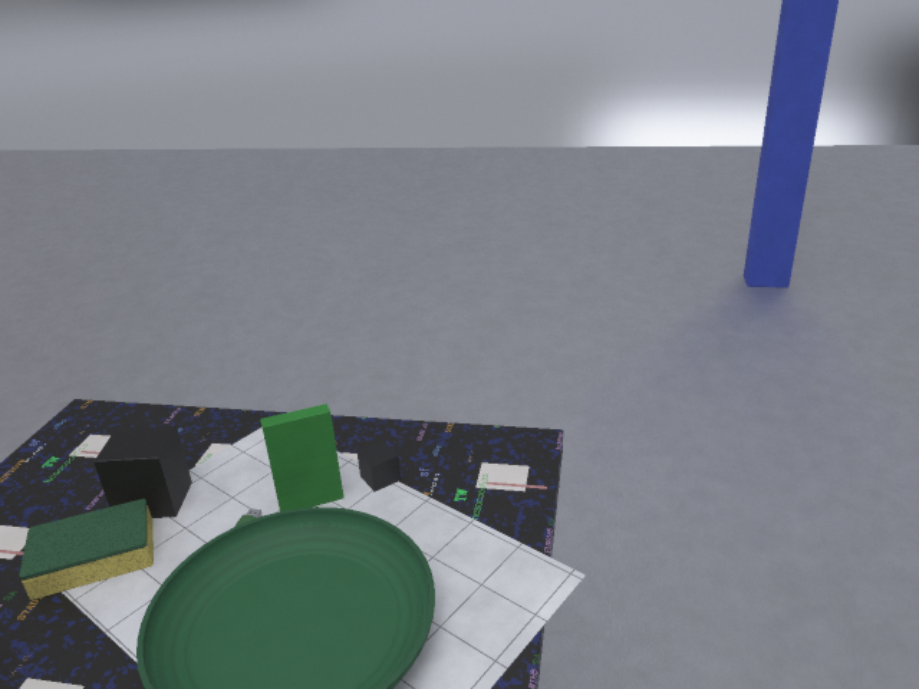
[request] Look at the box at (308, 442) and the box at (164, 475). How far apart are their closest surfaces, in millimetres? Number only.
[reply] 100
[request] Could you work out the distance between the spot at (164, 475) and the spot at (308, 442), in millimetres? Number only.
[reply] 143
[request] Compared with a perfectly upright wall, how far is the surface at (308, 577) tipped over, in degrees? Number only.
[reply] 90
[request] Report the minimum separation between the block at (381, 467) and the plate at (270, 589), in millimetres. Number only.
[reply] 60
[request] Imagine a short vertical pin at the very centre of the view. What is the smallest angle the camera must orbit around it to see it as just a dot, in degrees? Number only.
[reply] 62
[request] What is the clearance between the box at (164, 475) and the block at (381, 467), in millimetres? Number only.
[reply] 178
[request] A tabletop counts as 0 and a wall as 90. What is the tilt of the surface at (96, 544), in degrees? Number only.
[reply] 0
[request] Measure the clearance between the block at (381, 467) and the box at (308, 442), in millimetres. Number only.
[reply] 26
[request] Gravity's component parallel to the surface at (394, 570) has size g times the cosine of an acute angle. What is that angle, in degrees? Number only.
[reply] 66
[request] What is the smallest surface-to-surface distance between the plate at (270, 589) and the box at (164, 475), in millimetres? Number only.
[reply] 88
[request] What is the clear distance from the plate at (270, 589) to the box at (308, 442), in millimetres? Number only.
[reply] 29
